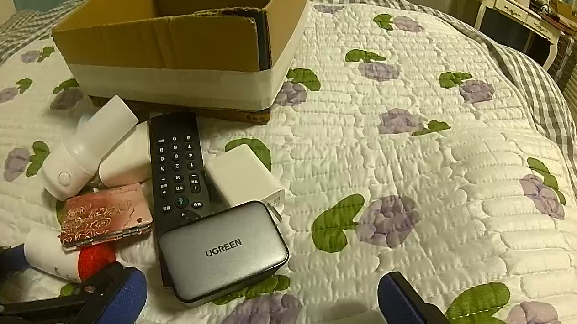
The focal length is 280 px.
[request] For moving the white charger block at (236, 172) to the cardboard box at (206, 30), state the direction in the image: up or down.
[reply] up
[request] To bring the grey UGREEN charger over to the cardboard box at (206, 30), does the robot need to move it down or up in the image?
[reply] up
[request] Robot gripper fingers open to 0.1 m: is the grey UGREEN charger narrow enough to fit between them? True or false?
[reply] true
